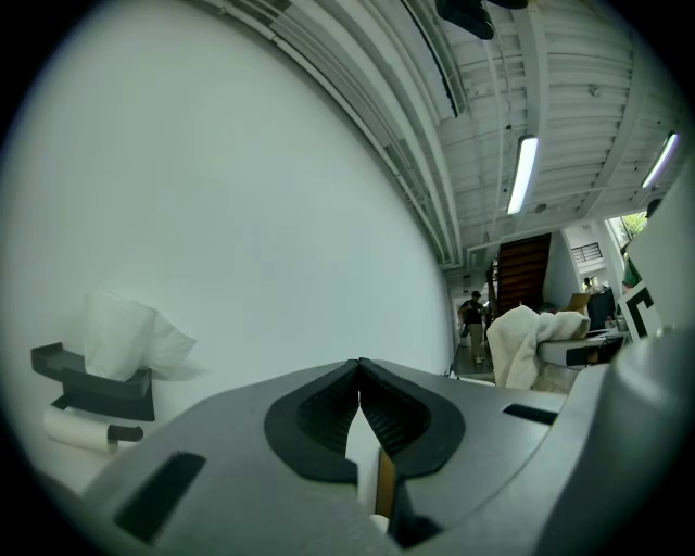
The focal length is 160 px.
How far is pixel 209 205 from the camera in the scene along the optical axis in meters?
0.254

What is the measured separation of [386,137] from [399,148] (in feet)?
0.498

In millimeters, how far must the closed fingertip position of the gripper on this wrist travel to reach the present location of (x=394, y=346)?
788

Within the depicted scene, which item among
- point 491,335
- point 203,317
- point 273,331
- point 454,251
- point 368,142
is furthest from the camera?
point 454,251

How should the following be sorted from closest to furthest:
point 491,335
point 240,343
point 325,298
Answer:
point 491,335
point 240,343
point 325,298

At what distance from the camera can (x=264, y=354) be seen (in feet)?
1.000

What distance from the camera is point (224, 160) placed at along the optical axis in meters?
0.278

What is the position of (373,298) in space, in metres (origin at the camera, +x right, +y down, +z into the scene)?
(0.095, 0.083, 0.713)

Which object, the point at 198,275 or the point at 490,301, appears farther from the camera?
the point at 490,301

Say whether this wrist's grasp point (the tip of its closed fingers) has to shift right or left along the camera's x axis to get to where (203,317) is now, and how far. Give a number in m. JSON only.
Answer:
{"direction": "left", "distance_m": 0.267}

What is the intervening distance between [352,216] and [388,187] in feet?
2.702

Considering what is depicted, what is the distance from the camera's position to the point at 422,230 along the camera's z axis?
2204mm

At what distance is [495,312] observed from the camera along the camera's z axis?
3.304m

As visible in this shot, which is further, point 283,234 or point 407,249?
point 407,249

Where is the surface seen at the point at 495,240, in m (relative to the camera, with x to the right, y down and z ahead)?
(2.780, -0.749, 2.529)

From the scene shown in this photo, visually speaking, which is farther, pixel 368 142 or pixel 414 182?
pixel 414 182

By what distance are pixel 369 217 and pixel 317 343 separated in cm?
68.4

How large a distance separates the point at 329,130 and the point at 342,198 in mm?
450

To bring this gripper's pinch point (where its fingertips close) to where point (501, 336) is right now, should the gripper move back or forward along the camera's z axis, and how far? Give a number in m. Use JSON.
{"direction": "forward", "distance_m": 0.073}

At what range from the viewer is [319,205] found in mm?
536

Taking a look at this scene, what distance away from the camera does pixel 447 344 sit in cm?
248.6

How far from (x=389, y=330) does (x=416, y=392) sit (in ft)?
2.524

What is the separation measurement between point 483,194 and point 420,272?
1.599 metres

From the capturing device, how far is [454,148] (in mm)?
1280

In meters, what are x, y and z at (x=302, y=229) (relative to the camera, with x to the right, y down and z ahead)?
(-0.142, -0.144, 0.456)

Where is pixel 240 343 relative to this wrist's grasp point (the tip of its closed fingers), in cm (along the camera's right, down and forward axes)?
(-22.2, 7.1, 16.2)

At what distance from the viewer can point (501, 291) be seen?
3.170 m
